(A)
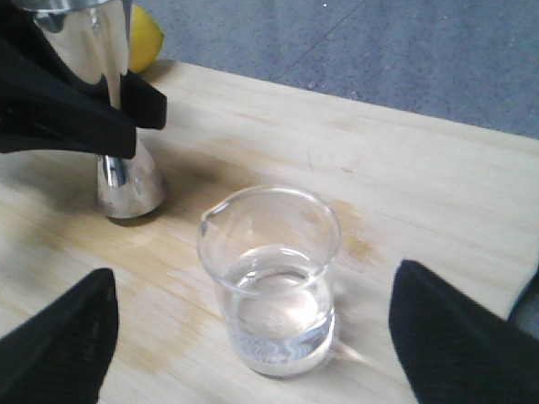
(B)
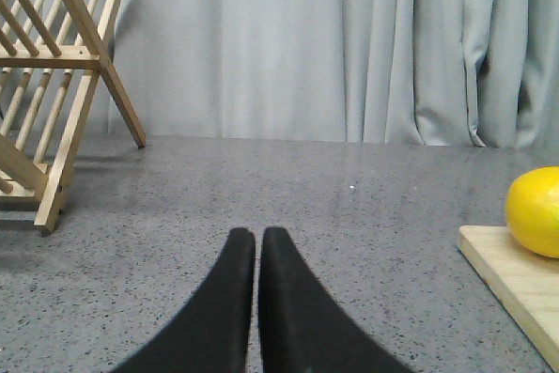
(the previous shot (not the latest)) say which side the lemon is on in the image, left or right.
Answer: left
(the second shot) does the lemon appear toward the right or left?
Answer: right
